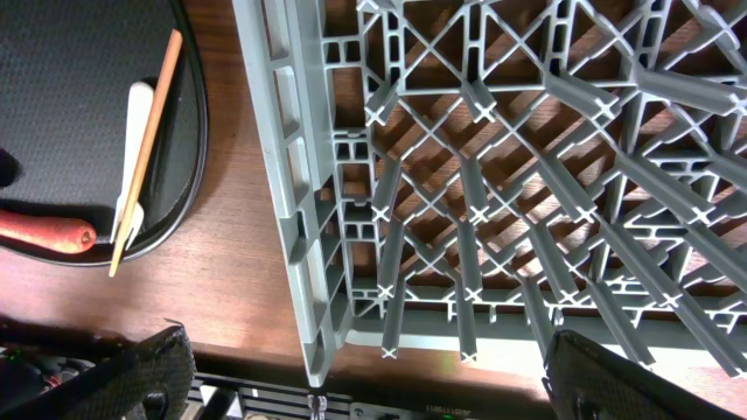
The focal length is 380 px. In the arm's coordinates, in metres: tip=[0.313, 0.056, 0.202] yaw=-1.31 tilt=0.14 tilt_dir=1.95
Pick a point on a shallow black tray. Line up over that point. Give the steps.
Shallow black tray: pixel (82, 46)
Going straight down, the gripper lands at: (410, 143)
Offset right in the image ~ -0.255 m
Offset up in the image ~ 0.060 m
Image right, in the arm's axes = (cos(yaw), sin(yaw)) = (cos(-1.31), sin(-1.31)) = (0.258, -0.966)
Image up, in the arm's axes = (-sin(yaw), cos(yaw)) = (0.966, 0.258)
Move = offset right * image right + offset up * image up = -0.255 * (0.258, -0.966) + 0.060 * (0.966, 0.258) = (-0.008, 0.262) m
Target = tip + move = (0.313, 0.056) + (-0.008, 0.262) = (0.305, 0.318) m
Distance to move = sqrt((-0.008)**2 + 0.262**2) = 0.262 m
Lined up already (within 0.02 m)? 0.262 >= 0.02, so no
